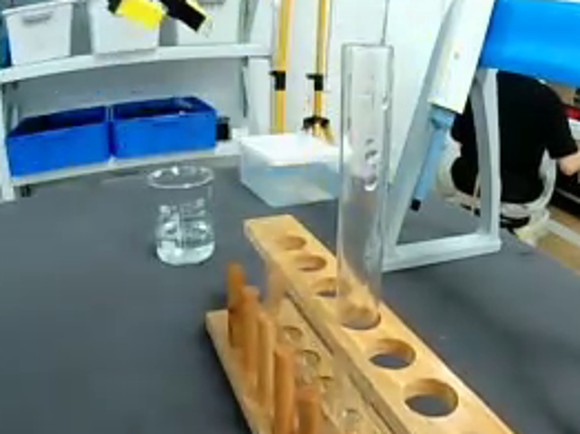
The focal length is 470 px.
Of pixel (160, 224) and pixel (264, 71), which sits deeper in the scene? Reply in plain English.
Depth comparison of pixel (160, 224) and pixel (264, 71): the farther is pixel (264, 71).
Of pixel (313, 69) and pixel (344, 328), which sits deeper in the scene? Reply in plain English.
Depth comparison of pixel (313, 69) and pixel (344, 328): the farther is pixel (313, 69).
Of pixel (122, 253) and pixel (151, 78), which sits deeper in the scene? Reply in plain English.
Depth comparison of pixel (122, 253) and pixel (151, 78): the farther is pixel (151, 78).
